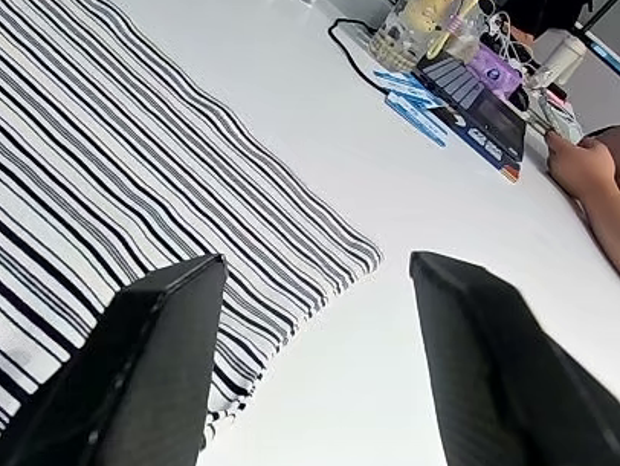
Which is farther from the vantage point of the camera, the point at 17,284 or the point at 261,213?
the point at 261,213

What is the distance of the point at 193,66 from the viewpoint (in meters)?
0.371

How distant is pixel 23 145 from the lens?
0.751 ft

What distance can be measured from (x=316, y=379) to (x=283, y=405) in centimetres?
2.7

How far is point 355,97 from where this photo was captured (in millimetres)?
546

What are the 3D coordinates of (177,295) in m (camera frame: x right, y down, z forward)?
(-0.022, 0.010, 0.077)

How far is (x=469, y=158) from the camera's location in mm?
643

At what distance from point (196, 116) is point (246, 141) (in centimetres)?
3.9

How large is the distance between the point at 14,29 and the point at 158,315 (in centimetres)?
29.0

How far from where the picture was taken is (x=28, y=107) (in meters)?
0.247

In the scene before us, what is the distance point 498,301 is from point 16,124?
0.812 feet

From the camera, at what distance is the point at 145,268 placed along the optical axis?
220 millimetres

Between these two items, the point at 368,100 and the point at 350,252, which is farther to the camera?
the point at 368,100

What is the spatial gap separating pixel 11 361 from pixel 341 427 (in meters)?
0.143

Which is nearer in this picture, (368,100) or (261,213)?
(261,213)

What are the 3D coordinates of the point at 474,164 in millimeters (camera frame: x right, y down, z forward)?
(228, -96, 636)

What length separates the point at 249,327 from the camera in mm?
232

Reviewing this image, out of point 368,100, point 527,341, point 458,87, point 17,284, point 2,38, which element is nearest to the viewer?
point 527,341

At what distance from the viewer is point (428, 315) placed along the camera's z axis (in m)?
0.089

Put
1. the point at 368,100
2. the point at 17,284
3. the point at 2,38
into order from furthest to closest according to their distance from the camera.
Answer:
the point at 368,100 → the point at 2,38 → the point at 17,284

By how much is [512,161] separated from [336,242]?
1.800 ft

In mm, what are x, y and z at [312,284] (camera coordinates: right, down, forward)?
(2, 32, 281)

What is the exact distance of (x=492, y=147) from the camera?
0.731 metres
